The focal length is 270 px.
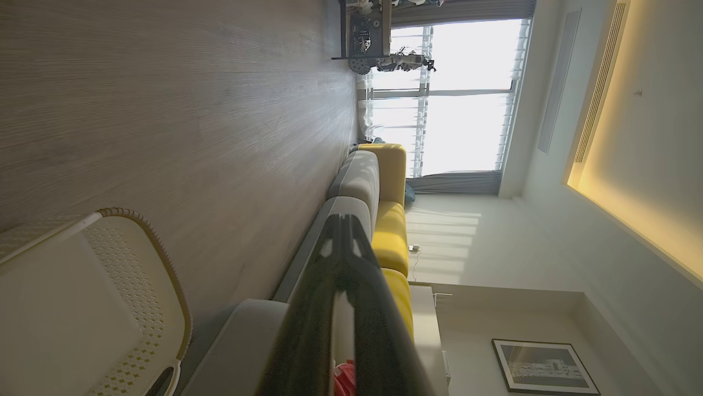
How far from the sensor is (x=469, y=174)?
13.563 ft

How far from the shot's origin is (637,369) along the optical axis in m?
1.870

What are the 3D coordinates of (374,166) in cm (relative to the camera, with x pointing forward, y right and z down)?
(266.5, 24.5, -22.9)

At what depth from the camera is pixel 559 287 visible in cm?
249.9

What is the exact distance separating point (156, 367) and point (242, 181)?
59.1 centimetres

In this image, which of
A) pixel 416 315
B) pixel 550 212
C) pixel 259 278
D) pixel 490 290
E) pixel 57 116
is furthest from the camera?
pixel 550 212

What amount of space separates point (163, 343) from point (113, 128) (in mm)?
396

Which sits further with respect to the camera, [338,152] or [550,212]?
[550,212]

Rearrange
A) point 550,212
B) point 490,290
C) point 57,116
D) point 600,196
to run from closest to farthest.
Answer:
point 57,116
point 490,290
point 600,196
point 550,212

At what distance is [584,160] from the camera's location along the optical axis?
3.062 m

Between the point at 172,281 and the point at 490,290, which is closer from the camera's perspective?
the point at 172,281

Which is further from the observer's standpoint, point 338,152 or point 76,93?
point 338,152

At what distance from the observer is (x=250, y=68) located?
0.951 metres

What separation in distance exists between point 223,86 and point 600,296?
3454 mm

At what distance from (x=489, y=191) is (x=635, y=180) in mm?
1870

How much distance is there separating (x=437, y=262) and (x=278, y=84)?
2299mm

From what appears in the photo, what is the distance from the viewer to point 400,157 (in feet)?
10.268

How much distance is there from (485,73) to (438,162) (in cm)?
138.1

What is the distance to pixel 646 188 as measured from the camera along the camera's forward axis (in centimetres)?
232.1

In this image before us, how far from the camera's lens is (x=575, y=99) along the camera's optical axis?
306.4 centimetres

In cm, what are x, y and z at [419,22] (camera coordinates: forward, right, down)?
(332.3, 88.3, -209.1)

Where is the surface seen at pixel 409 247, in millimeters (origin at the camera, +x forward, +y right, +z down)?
(2886, 651, 629)

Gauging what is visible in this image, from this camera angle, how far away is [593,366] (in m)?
2.097
